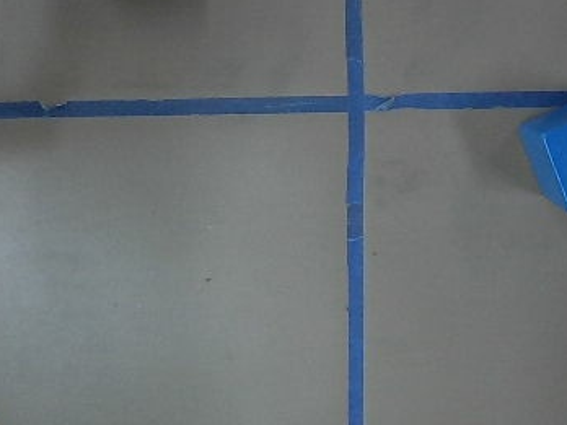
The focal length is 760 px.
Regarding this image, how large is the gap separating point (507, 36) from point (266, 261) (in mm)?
197

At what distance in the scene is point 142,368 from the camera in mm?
490

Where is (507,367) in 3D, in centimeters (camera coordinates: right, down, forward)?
(14.3, 9.9, 48.2)

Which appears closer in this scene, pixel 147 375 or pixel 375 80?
pixel 375 80

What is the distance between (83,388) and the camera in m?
0.49

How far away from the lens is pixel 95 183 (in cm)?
46.5

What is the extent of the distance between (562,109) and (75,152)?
289 mm

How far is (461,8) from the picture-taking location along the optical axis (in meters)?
0.44

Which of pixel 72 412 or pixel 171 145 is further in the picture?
pixel 72 412

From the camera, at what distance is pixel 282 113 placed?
45.2cm

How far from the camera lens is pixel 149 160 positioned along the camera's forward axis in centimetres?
46.1

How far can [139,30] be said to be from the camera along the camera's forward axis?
445mm

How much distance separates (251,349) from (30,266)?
14.8 centimetres

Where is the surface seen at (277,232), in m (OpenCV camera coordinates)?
(-0.003, 0.012, 0.468)

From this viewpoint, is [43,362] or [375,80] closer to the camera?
[375,80]

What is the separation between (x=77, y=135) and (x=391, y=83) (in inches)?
7.51

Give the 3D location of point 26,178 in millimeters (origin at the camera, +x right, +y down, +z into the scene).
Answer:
(-156, -21, 466)

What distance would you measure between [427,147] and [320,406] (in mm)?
180

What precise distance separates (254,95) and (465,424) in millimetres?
251

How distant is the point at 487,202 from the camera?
460mm

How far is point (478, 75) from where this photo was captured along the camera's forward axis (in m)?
0.44
